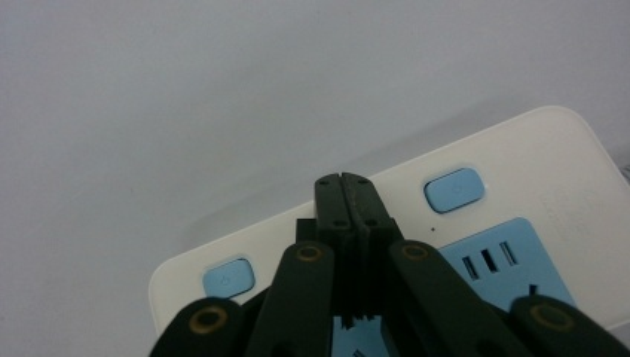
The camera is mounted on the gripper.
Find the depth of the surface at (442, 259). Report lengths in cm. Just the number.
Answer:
6.8
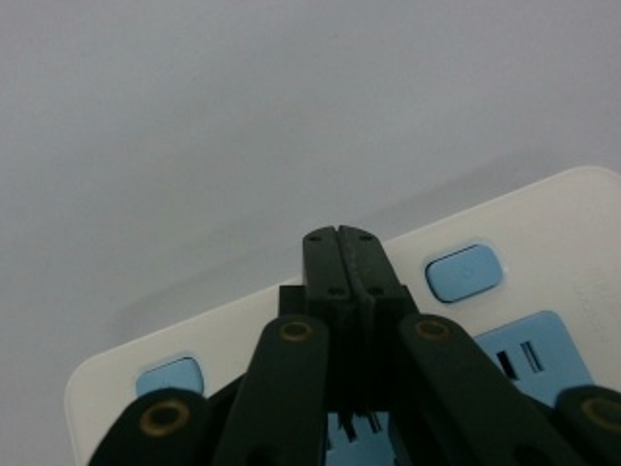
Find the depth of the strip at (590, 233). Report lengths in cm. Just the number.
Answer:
10.9
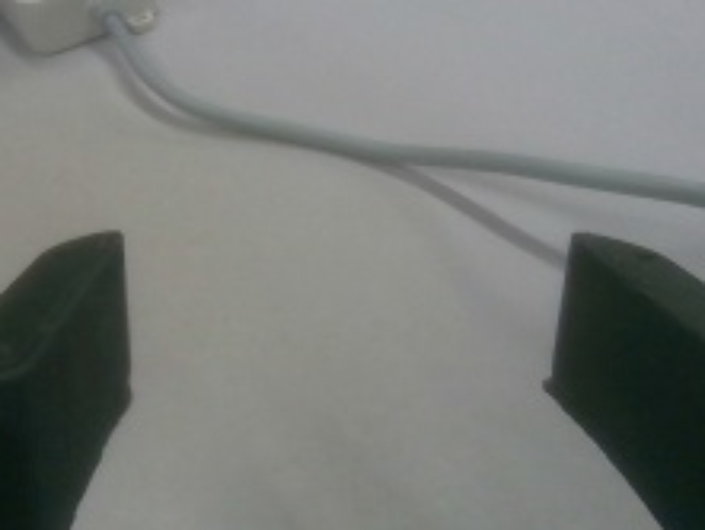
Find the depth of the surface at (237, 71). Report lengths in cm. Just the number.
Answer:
30.1
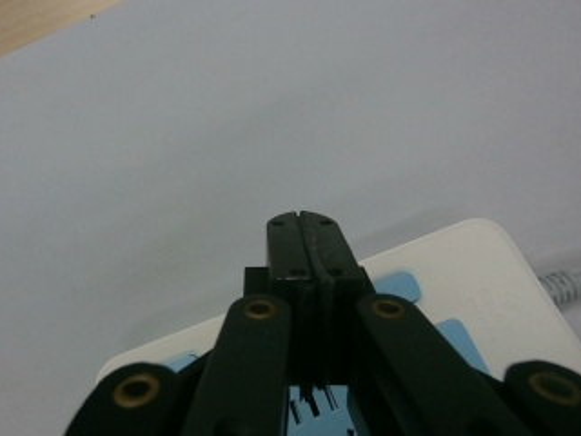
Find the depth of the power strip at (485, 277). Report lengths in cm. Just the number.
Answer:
14.8
